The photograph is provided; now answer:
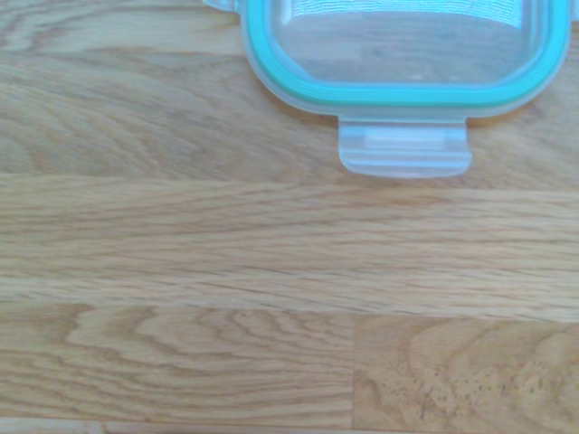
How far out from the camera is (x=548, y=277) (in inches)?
8.44

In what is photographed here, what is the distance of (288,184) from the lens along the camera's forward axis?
0.217 m

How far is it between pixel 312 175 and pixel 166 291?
2.91 inches

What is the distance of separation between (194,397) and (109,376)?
0.034 m

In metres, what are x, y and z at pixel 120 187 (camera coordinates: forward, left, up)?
(0.218, 0.070, 0.013)

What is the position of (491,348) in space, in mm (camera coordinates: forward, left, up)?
(213, -76, -50)

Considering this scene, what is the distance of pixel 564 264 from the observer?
21.5 cm

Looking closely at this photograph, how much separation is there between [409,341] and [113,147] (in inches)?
5.52

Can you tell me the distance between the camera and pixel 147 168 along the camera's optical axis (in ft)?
0.715

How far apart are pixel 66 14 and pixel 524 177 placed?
19.5 cm

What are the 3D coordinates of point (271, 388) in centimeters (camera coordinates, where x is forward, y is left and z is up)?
(21.3, 1.0, -6.6)

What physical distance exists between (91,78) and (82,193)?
4.7 cm

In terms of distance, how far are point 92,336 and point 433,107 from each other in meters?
0.161

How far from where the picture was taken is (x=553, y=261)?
0.215 m

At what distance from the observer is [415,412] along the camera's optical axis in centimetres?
21.1

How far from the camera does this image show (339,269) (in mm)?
215

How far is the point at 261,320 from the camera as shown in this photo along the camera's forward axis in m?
0.214

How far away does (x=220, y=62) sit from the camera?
0.220 m
